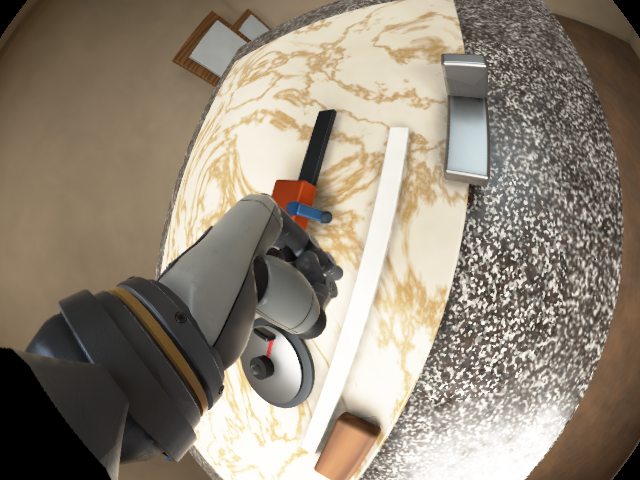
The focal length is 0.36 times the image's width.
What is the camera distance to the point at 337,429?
24.3 centimetres

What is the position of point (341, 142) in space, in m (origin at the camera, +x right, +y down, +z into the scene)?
(0.036, -0.161, 0.352)

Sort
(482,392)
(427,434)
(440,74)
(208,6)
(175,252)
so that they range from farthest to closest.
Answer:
(208,6) > (175,252) > (440,74) > (427,434) > (482,392)

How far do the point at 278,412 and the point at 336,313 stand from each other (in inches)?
9.39

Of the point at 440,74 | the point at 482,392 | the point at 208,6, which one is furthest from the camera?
the point at 208,6

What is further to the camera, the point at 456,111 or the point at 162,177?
the point at 162,177

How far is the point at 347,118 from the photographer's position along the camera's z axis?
354mm

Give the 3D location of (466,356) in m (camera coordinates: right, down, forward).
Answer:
(0.199, 0.158, 0.236)

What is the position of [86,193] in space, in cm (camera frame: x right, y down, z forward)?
(-188.5, -37.5, 111.9)

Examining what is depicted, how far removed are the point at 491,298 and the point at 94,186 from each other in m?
2.32

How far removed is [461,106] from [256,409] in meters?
0.63

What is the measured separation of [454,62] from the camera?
0.578 feet

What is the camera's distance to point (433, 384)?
25.1cm

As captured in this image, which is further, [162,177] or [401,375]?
[162,177]

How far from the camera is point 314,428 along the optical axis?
0.28 meters

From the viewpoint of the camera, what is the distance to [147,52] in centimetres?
112.5

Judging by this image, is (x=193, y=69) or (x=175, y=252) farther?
(x=193, y=69)

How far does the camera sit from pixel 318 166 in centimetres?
35.5

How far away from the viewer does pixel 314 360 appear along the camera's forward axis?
31.5 centimetres

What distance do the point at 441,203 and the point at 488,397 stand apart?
0.929 feet

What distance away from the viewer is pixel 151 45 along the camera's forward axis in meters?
1.12

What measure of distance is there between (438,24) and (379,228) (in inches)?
18.20

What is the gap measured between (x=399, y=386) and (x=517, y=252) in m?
0.24
